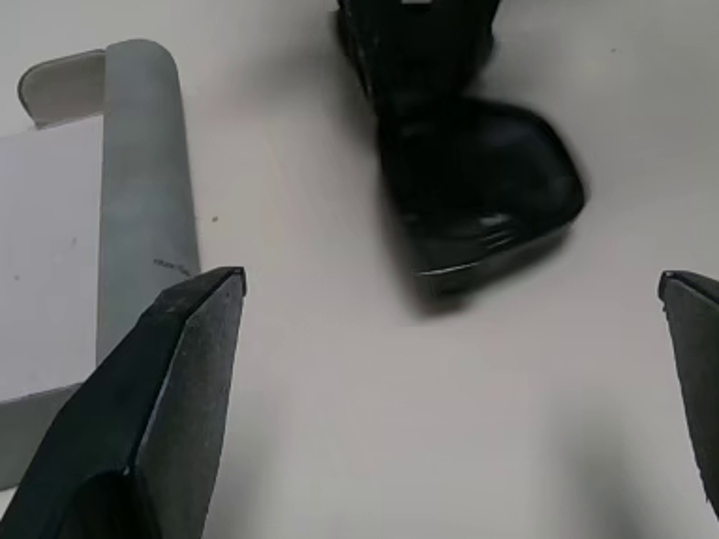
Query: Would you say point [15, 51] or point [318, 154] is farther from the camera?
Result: point [15, 51]
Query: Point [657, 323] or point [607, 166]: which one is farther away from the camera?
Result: point [607, 166]
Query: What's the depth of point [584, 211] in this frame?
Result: 206 mm
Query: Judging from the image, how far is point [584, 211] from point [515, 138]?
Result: 29 mm
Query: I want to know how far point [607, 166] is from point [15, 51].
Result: 262 mm
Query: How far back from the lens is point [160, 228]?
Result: 196 mm
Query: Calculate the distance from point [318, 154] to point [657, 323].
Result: 119 mm
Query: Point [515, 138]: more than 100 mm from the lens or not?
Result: yes
